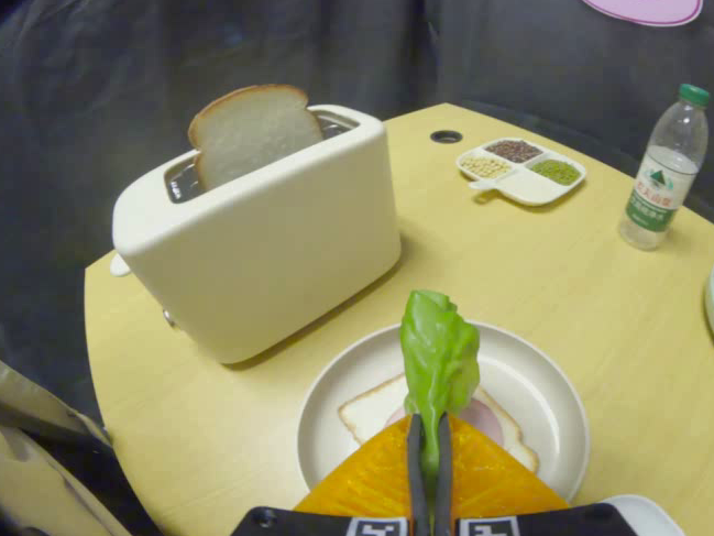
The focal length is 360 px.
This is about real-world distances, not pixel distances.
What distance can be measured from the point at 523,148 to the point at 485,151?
6.5 cm

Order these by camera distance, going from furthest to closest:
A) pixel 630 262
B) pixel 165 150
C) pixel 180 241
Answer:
pixel 165 150 → pixel 630 262 → pixel 180 241

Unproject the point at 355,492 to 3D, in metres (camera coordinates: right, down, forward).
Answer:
(-0.004, 0.072, 0.083)

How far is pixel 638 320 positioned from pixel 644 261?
3.92 inches

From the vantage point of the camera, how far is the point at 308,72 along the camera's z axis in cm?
68.8

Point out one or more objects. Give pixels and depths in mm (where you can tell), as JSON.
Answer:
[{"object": "leafy greens", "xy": [439, 357], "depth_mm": 140}, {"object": "plate", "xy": [542, 401], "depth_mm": 225}, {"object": "toaster", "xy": [262, 241], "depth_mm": 245}, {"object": "water bottle", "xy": [662, 170]}, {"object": "bench", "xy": [669, 390], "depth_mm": 212}]

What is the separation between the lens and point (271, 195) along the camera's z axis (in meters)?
0.225

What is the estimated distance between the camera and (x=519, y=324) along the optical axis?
0.978ft

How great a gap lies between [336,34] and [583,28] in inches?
19.97

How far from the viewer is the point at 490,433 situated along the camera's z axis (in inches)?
7.97

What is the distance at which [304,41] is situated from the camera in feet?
2.064

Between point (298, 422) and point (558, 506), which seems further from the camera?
point (298, 422)

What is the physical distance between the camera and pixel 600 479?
180 millimetres

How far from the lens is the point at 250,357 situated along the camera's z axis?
0.310 meters

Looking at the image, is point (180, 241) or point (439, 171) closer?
point (180, 241)

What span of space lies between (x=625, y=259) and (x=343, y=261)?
311 mm

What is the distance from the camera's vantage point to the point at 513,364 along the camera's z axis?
0.249m

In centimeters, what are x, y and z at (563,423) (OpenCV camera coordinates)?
(14.1, 12.8, 20.3)
